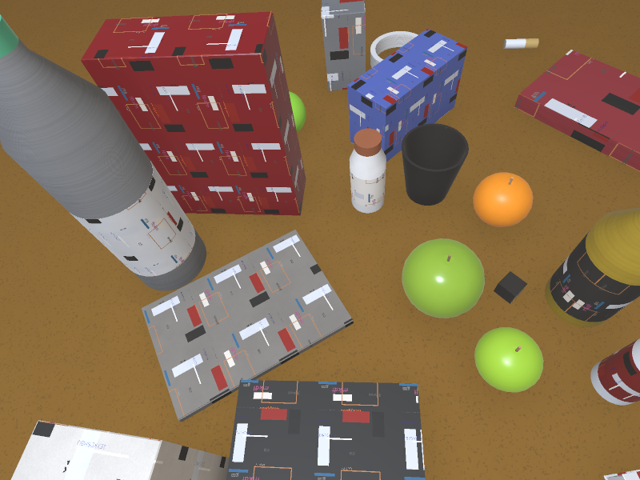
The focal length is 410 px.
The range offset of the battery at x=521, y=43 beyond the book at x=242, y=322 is 7.9 in.
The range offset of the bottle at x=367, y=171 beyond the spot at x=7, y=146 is 6.2 in.
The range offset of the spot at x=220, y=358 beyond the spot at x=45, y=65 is 5.9 in.
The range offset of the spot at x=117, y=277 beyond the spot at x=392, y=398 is 5.5 in.
